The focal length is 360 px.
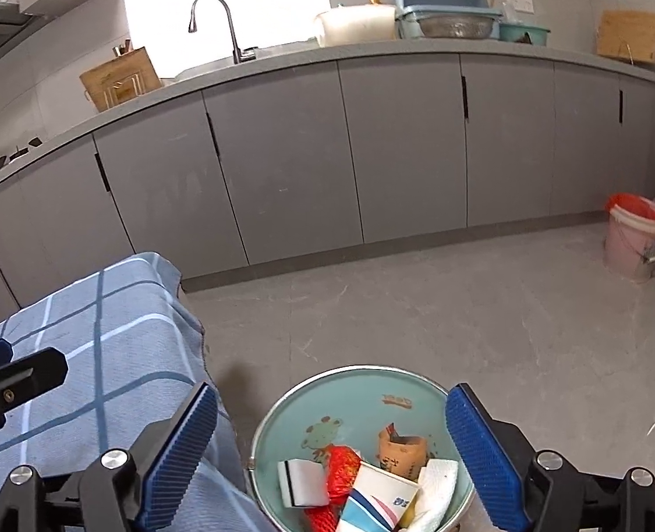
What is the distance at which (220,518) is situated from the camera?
174 millimetres

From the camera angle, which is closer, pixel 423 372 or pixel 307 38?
pixel 423 372

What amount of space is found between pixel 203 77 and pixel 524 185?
46.93 inches

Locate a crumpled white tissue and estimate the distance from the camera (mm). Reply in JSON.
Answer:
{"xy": [436, 495], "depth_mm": 295}

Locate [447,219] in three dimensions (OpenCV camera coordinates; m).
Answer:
(0.441, -0.178, 1.272)

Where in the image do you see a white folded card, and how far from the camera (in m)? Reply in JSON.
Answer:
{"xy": [303, 483], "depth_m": 0.334}

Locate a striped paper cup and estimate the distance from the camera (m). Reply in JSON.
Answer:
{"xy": [375, 507], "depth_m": 0.288}

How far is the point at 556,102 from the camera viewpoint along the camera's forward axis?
3.429 ft

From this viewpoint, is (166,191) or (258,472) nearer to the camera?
(258,472)

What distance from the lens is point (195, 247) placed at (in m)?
1.246

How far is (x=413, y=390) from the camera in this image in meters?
0.374

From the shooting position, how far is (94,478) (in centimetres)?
5.9

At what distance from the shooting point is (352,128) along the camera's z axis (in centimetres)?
108.9

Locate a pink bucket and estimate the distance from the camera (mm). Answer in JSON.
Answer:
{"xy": [634, 251], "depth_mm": 908}

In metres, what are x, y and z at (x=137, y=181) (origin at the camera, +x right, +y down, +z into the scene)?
(-0.652, -0.303, 1.097)

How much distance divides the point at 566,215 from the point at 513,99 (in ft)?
1.886

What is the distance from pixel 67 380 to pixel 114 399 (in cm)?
9.1

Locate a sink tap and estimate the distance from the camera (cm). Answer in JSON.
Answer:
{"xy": [235, 49], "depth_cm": 126.6}

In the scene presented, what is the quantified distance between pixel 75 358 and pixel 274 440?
9.58 inches

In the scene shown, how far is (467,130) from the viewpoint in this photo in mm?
1105

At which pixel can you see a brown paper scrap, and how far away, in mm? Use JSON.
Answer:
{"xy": [402, 451], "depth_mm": 363}

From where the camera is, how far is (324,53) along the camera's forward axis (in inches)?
37.42
